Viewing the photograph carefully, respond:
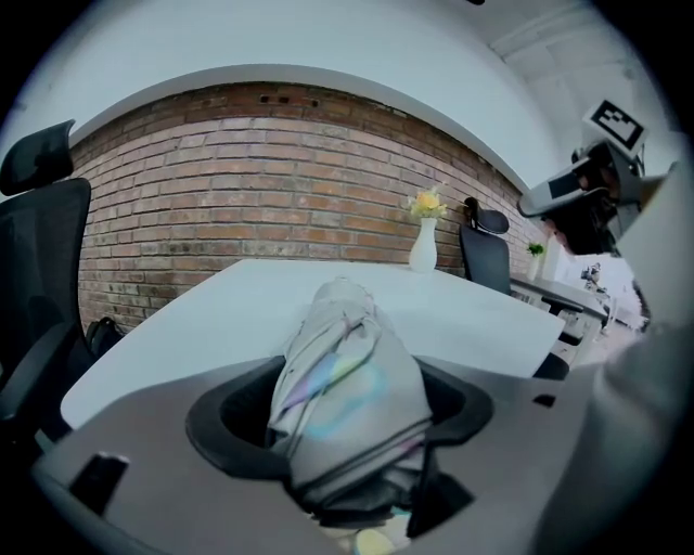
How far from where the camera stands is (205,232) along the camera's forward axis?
1.570ft

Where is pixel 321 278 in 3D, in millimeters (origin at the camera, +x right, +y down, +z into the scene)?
(-68, 2, 412)

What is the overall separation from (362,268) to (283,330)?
419 millimetres

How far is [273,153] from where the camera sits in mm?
476

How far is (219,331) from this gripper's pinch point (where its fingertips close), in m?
0.171

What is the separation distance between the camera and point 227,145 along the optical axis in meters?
0.417

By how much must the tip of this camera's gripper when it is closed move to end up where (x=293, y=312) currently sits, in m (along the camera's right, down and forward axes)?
(-0.089, -0.001, 0.121)

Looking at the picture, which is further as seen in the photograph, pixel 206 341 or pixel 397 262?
pixel 397 262

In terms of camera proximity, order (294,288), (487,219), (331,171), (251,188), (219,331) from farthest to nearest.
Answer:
(487,219), (331,171), (251,188), (294,288), (219,331)

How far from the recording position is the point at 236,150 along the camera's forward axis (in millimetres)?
433

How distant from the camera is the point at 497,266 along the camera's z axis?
0.719 m

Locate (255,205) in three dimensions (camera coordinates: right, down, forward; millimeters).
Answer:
(-330, -255, 510)

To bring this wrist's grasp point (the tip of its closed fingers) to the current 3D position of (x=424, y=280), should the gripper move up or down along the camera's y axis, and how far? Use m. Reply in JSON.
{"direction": "up", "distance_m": 0.043}

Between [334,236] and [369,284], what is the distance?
0.983ft

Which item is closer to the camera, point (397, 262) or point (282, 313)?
point (282, 313)

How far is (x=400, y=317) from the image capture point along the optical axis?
25.0 cm

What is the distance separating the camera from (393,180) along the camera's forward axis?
0.622 meters

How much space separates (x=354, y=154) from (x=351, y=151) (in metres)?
0.015

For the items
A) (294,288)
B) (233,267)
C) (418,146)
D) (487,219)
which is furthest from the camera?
(487,219)

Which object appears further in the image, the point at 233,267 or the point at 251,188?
the point at 251,188

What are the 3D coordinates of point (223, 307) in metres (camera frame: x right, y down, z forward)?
(-0.191, 0.046, 0.214)

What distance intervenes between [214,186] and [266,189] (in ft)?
0.653

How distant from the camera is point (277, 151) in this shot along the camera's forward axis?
0.477 metres

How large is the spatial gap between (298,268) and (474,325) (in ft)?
1.518

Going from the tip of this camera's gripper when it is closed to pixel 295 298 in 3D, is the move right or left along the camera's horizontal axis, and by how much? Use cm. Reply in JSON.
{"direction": "left", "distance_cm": 10.1}

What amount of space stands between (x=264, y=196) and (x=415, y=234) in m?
0.654

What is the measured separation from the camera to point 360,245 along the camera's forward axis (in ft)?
2.161
